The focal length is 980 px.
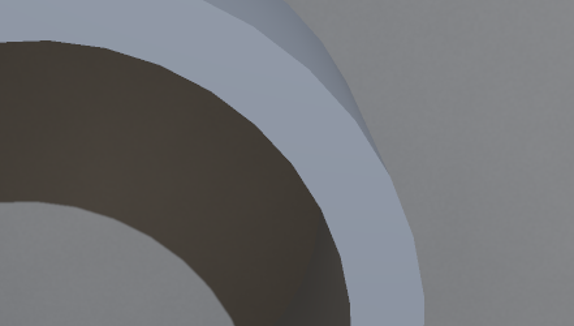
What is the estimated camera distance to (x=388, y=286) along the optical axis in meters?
0.12

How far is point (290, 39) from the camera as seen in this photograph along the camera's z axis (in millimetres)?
125

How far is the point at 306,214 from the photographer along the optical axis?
171mm

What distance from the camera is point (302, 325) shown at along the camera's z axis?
0.16 metres

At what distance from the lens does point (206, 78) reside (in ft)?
0.37

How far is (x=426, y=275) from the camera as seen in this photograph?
17.6cm
